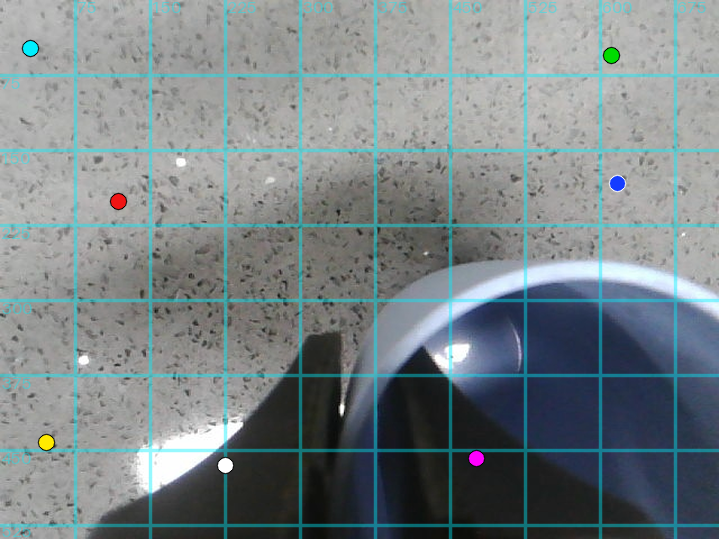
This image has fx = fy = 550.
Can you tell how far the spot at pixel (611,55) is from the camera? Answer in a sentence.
From the look of it, the spot at pixel (611,55) is 20.3 cm from the camera.

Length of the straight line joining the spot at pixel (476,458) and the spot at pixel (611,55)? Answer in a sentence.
Between the spot at pixel (476,458) and the spot at pixel (611,55), the distance is 18.0 cm.

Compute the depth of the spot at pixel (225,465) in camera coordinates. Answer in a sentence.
The spot at pixel (225,465) lies at roughly 7.1 cm from the camera.

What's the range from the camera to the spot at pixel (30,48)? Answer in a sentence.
The camera sees the spot at pixel (30,48) at a depth of 17.9 cm.

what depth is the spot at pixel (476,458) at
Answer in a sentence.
The spot at pixel (476,458) lies at roughly 7.3 cm from the camera.

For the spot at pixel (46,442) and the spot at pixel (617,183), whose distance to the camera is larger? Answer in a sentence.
Comparing the spot at pixel (46,442) with the spot at pixel (617,183), the object at greater depth is the spot at pixel (617,183).

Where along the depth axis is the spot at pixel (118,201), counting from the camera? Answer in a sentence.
The picture puts the spot at pixel (118,201) at a depth of 18.0 cm.

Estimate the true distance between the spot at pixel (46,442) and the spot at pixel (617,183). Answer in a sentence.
The real-world distance between the spot at pixel (46,442) and the spot at pixel (617,183) is approximately 21.1 cm.

